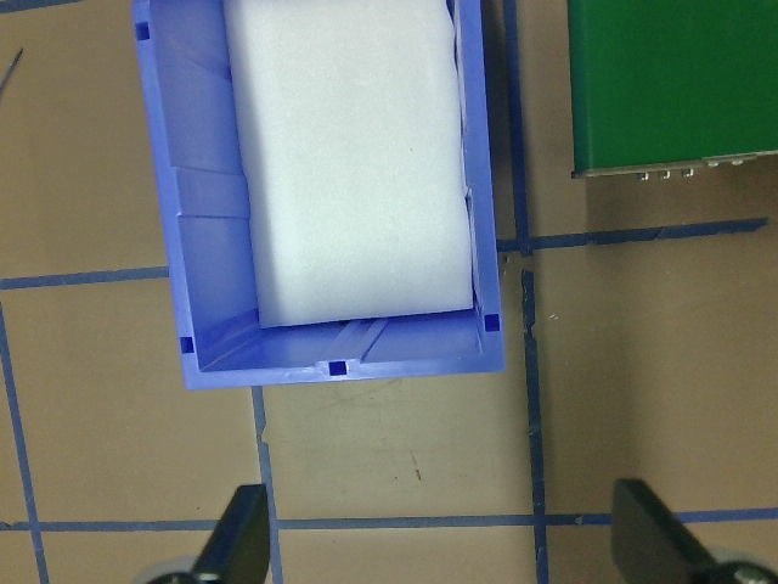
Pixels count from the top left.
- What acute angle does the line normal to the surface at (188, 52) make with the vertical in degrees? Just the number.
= 89
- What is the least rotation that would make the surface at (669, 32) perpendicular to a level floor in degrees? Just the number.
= 90
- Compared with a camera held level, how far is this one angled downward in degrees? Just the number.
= 78
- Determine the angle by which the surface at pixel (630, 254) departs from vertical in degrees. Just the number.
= 90
